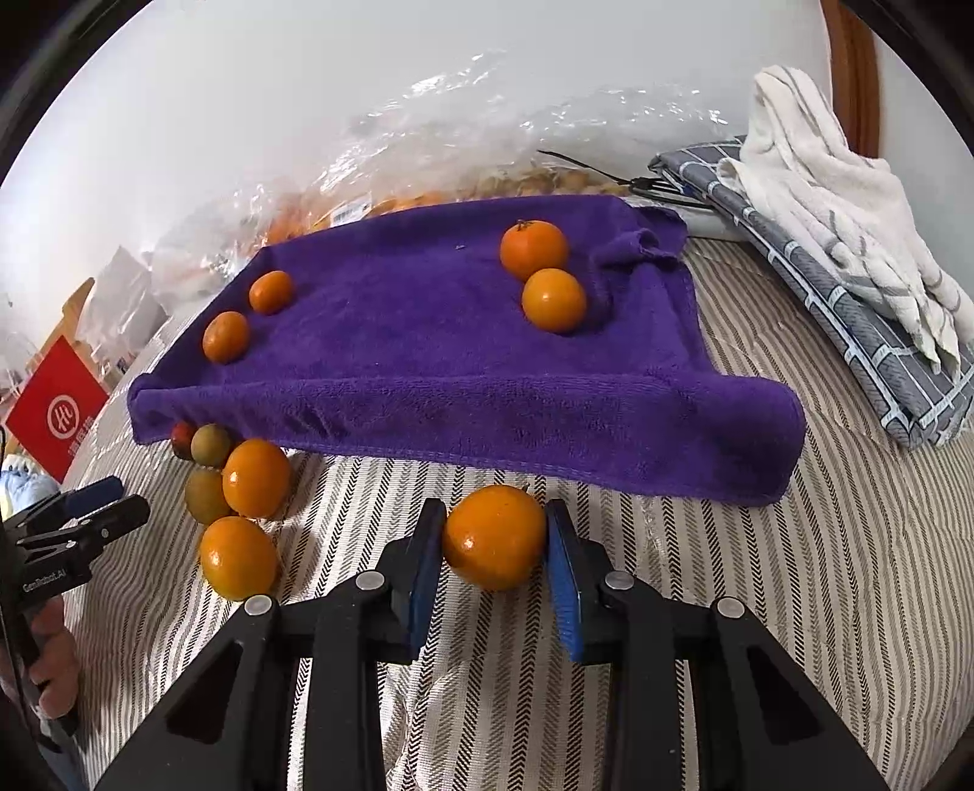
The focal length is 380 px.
Prompt: Suppose a lens blur is added that grows stronger with distance from the camera. Which of the orange located at [495, 531] or the oval fruit located at [532, 245] would be less blurred?
Response: the orange

Prompt: Of the statements the orange located at [495, 531] is nearer or the oval fruit located at [532, 245] is nearer, regarding closeness to the lens, which one is an error?
Response: the oval fruit is nearer

Prompt: Reading the picture upward from its lower edge, which comes last, the orange located at [495, 531] or the oval fruit located at [532, 245]?
Response: the oval fruit

